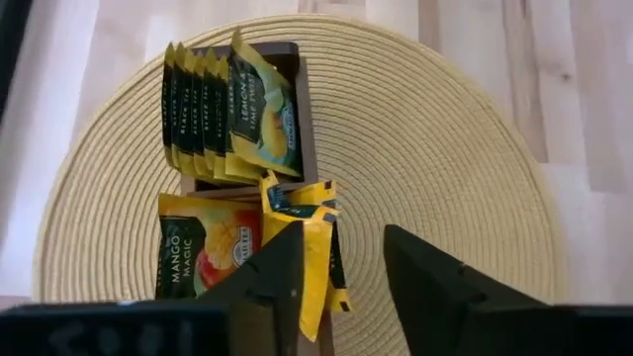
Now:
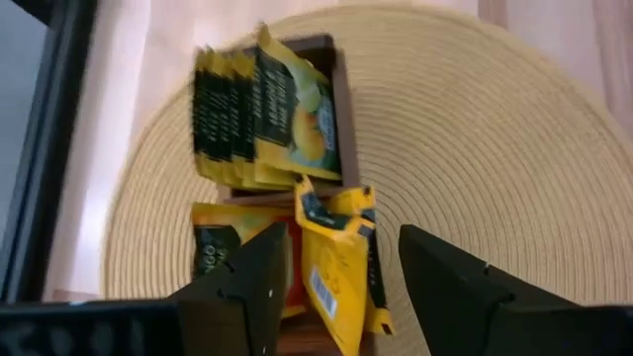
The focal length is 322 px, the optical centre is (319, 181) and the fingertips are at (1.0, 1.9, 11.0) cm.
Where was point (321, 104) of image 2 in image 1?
[284, 106]
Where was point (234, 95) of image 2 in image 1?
[204, 91]
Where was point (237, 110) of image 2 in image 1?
[207, 105]
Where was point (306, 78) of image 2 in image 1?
[272, 81]
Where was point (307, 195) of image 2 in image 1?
[272, 188]
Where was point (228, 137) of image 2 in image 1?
[199, 132]
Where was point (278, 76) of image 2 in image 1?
[249, 77]
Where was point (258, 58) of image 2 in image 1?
[231, 59]
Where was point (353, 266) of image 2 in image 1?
[318, 250]
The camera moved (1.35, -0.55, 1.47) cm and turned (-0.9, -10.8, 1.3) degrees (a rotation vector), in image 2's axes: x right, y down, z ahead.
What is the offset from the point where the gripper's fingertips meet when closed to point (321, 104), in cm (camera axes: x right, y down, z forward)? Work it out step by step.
Same point in image 1: (284, 106)
Lens distortion: small
Without the rotation = (284, 106) rotated by (0.9, 10.8, -1.3) degrees = (343, 101)
Shift in x = 343 - 321 = 22 px
Pixels from centre = 343 - 319 = 24 px
Depth = (focal length × move right - pixels from centre × move ahead) / shift = (322 × 1.35 - 24 × 1.47) / 22 = (434.7 - 35.28) / 22 = 399.42 / 22 = 18.2 cm
Right of the camera = (x - centre x) × depth / focal length = (321 - 319) × 18.2 / 322 = 0.1 cm
Down from the camera = (y - centre y) × depth / focal length = (104 - 181) × 18.2 / 322 = -4.4 cm
Offset = (right, down, depth) - fingertips = (0.1, -4.4, 18.2) - (1.0, 1.9, 11.0) = (-0.9, -6.3, 7.2) cm
Between the fingers? no
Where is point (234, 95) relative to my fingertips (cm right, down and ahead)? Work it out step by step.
Same point in image 1: (204, 91)
Lens distortion: small
Without the rotation = (204, 91) rotated by (0.9, 10.8, -1.3) degrees = (267, 92)
Shift in x = 267 - 234 = 33 px
Pixels from centre = 267 - 319 = -52 px
Depth = (focal length × move right - pixels from centre × move ahead) / shift = (322 × 1.35 - (-52) × 1.47) / 33 = (434.7 - (-76.44)) / 33 = 511.14 / 33 = 15.5 cm
Right of the camera = (x - centre x) × depth / focal length = (234 - 319) × 15.5 / 322 = -4.1 cm
Down from the camera = (y - centre y) × depth / focal length = (95 - 181) × 15.5 / 322 = -4.1 cm
Offset = (right, down, depth) - fingertips = (-4.1, -4.1, 15.5) - (1.0, 1.9, 11.0) = (-5.1, -6.0, 4.5) cm
Between the fingers? no
